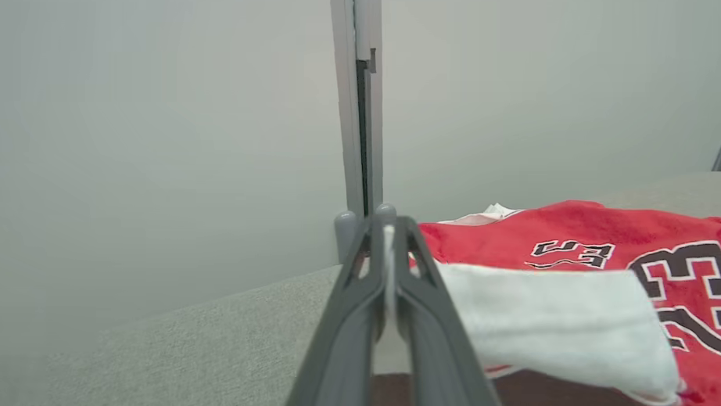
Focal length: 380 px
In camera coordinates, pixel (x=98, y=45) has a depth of 0.458 m.
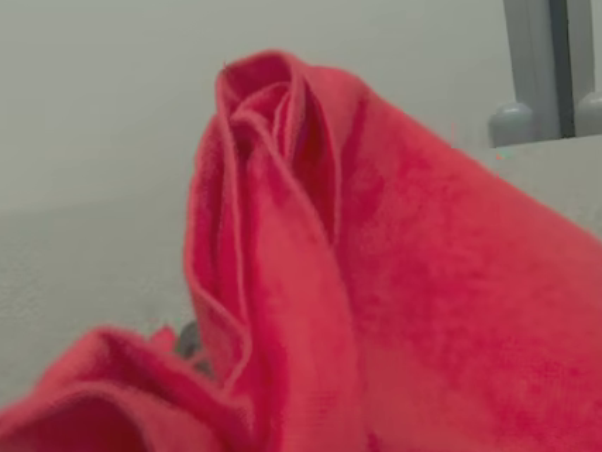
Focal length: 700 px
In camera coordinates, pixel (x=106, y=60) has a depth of 0.761 m.
